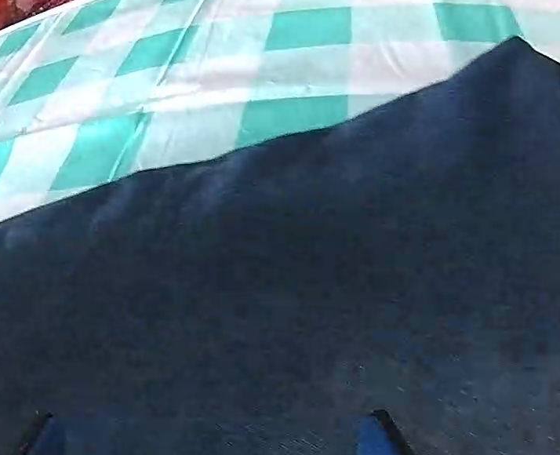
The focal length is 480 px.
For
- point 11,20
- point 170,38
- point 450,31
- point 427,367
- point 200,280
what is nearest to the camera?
point 427,367

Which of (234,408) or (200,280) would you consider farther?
(200,280)

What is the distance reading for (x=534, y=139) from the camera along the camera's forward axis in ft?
0.58

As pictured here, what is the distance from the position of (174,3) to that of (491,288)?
0.36 m

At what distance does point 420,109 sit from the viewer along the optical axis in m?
0.20

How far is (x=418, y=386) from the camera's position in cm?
14.5

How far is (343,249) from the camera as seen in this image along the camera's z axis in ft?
0.58

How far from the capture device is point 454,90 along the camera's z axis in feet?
0.66

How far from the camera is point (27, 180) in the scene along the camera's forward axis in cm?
27.8

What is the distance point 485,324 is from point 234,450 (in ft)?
0.31

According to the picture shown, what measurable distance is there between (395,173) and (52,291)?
15.7 cm

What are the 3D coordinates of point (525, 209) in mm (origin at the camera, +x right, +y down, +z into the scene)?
(92, -10, 165)

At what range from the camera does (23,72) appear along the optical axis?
0.40 metres

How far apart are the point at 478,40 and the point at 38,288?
285mm

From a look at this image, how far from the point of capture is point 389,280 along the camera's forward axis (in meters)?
0.17

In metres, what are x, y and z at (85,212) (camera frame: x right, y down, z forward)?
(-0.091, -0.009, 0.217)

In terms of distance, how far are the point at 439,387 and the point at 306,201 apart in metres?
0.09

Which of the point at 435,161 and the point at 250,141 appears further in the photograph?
the point at 250,141

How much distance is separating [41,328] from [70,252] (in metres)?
0.04

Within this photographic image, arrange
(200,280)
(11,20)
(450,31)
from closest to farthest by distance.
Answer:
1. (200,280)
2. (450,31)
3. (11,20)

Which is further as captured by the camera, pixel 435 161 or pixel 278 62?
pixel 278 62

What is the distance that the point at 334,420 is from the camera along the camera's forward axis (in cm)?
14.5

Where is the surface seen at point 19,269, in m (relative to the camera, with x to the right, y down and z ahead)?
(-0.125, 0.018, 0.210)
